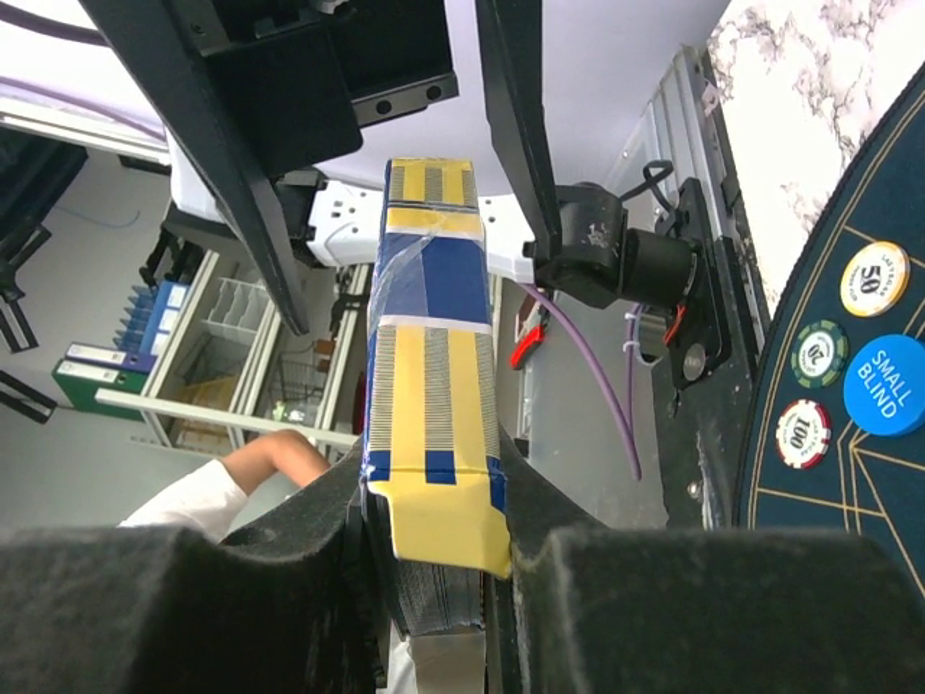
Question: distance gripper fingertips→the box at (431, 391) in cm? Leave out the unit.
Answer: 6.4

